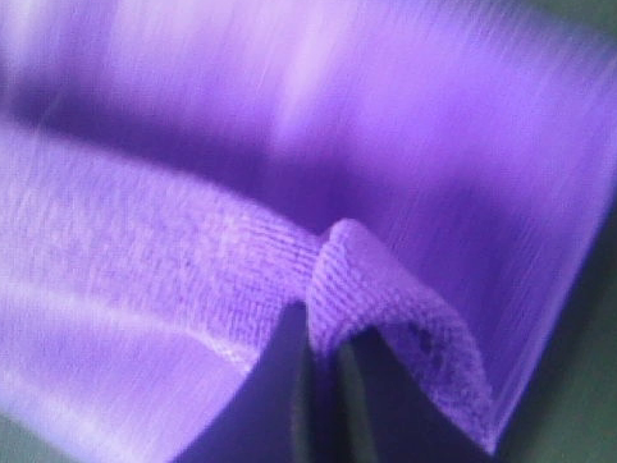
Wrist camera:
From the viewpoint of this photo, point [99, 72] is 19.6 cm away.
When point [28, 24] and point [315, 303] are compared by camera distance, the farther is point [28, 24].
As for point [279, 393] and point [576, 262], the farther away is point [576, 262].
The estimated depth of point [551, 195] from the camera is 15.5 cm.
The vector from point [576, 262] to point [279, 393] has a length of 10.0 cm.
